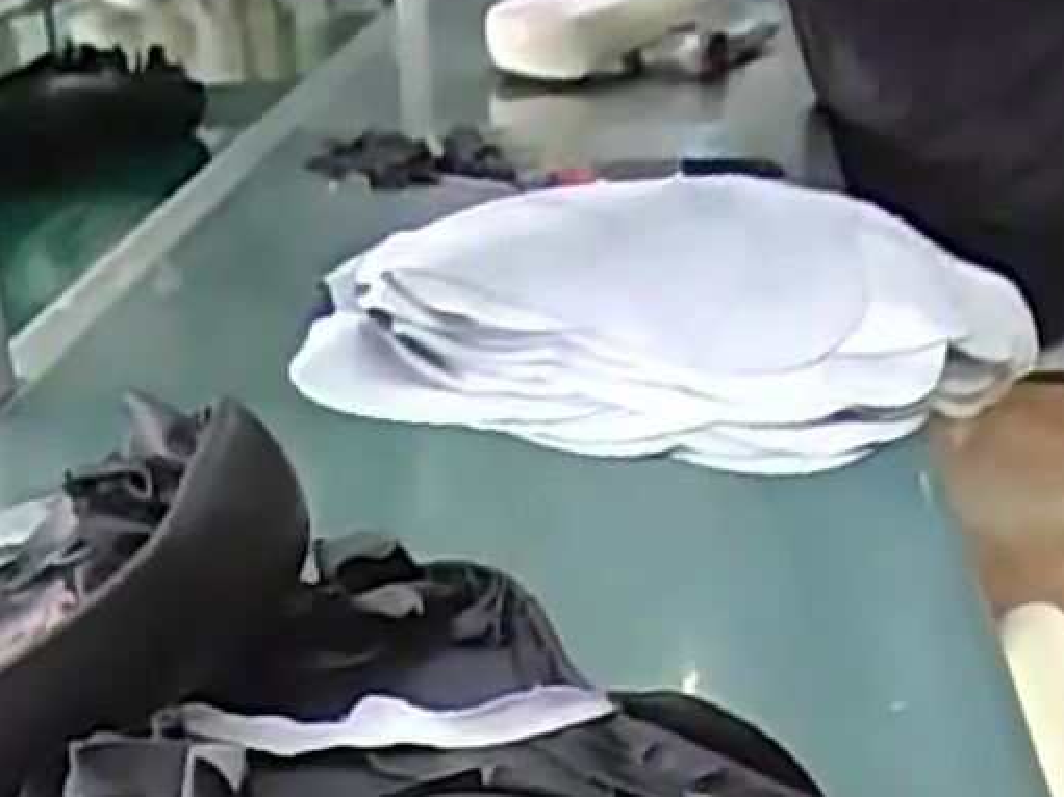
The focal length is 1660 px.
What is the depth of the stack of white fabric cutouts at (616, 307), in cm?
98.3
